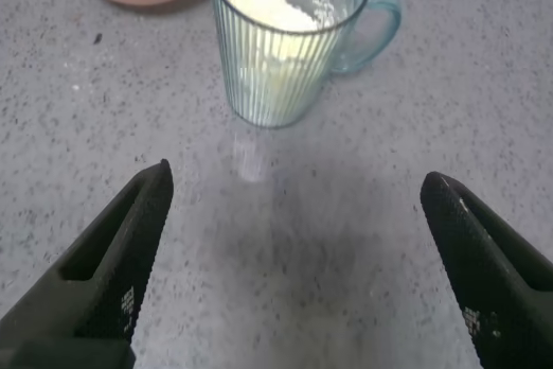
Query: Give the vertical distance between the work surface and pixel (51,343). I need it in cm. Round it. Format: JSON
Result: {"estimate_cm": 17}
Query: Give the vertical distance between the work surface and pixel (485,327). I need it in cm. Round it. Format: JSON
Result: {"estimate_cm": 15}
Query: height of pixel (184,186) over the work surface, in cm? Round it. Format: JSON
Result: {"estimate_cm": 0}
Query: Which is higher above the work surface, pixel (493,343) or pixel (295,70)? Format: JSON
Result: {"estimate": "pixel (493,343)"}
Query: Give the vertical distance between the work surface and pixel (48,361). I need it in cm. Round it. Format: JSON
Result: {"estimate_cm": 17}
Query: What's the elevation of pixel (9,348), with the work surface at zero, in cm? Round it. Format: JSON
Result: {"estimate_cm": 17}
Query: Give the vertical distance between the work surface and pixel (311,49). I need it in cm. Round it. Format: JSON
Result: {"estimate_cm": 10}
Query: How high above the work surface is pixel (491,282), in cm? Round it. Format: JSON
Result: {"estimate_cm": 16}
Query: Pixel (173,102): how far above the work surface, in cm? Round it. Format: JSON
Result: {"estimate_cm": 0}
